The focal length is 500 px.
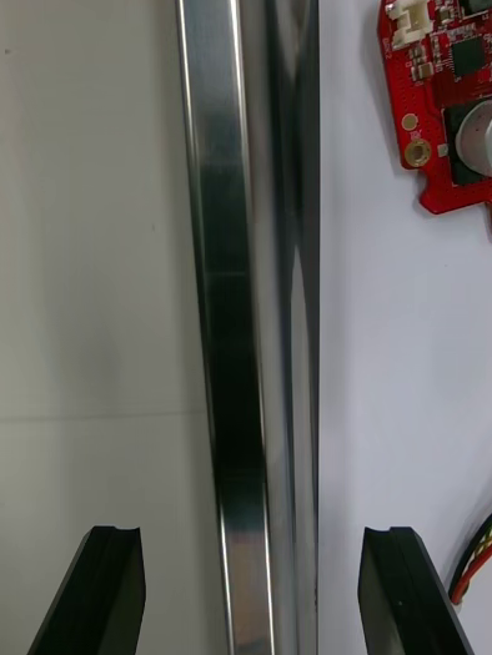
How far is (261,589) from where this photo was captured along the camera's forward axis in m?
0.110

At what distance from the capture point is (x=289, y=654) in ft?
0.411

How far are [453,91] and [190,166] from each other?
0.195ft

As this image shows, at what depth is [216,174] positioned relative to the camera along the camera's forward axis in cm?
8.5

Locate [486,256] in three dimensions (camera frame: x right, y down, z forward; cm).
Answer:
(5.8, -1.7, 11.7)

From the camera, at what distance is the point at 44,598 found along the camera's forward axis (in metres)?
0.154

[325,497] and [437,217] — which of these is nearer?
[437,217]

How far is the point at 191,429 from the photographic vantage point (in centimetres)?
13.5

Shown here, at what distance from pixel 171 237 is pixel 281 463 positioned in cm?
5.9

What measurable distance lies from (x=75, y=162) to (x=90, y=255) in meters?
0.022

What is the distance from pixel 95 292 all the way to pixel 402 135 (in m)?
0.082

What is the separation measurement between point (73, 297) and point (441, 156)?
0.095m

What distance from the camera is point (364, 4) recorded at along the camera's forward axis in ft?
0.332

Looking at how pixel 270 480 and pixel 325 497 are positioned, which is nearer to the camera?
pixel 270 480

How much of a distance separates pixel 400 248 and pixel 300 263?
25 millimetres

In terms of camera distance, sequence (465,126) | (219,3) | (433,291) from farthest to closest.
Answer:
(433,291)
(465,126)
(219,3)

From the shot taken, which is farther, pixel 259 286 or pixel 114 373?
pixel 114 373

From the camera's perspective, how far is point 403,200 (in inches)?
4.46

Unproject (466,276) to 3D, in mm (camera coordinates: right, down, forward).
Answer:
(54, -13, 118)

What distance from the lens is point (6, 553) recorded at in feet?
0.489

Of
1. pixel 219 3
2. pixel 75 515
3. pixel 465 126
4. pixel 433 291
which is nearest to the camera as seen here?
pixel 219 3

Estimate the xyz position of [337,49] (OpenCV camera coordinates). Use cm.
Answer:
(2.0, -6.1, 10.4)

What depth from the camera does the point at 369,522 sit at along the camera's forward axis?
5.45 inches
